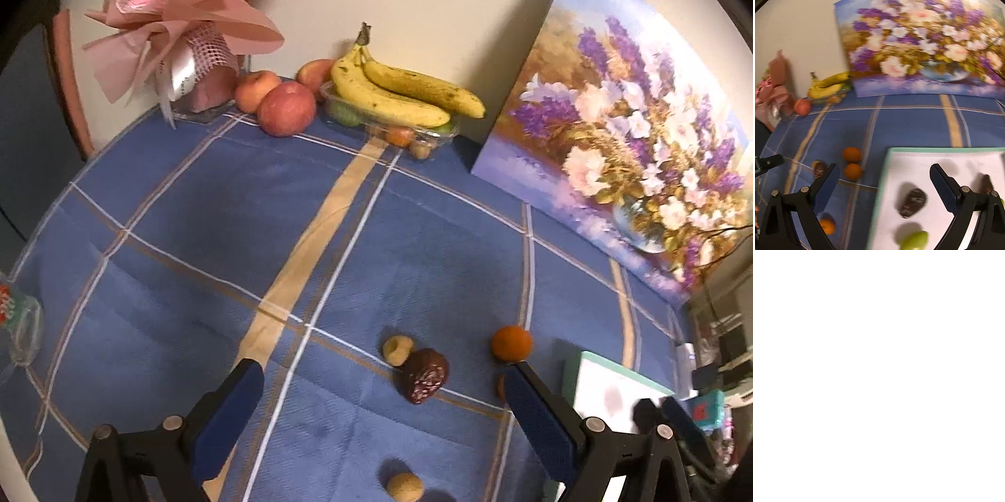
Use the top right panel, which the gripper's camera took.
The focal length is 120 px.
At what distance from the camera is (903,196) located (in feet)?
0.594

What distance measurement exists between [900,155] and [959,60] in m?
0.327

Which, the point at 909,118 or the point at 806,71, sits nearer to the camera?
the point at 909,118

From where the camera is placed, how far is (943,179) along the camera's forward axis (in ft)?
0.247

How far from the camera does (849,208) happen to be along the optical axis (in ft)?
0.604

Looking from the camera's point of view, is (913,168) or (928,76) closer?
(913,168)

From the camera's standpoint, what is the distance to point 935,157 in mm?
213

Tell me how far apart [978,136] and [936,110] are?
0.136 metres

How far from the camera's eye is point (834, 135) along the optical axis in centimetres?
32.5

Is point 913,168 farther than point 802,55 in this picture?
No

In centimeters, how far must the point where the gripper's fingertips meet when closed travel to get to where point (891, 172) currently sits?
10.5

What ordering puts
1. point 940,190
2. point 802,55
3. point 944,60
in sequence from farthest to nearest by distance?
point 802,55 → point 944,60 → point 940,190

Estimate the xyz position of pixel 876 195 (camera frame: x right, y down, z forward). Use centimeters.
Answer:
(-0.9, 13.3, 19.5)

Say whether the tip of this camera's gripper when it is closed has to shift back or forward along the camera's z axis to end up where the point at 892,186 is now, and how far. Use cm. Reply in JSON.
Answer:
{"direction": "forward", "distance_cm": 7.2}

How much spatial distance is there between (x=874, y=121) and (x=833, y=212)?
25.1cm

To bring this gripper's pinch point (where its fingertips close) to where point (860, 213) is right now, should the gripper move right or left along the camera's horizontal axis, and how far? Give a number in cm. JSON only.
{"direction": "left", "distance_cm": 4.5}

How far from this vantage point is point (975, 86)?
0.281 meters

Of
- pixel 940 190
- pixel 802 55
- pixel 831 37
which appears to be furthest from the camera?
pixel 802 55

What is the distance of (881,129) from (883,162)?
9.0 centimetres

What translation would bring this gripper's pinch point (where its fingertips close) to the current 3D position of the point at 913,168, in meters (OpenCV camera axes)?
(0.060, 0.041, 0.086)

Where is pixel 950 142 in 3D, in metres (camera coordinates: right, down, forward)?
(0.154, 0.037, 0.222)

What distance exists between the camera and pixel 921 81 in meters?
0.337

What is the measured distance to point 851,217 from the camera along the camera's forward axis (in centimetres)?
17.0

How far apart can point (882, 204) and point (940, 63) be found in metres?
0.388

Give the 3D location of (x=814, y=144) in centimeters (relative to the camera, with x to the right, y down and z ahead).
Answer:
(-20.3, 5.7, 32.2)

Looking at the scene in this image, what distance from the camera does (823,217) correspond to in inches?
6.84

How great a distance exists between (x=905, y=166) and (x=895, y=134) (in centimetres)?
8.4
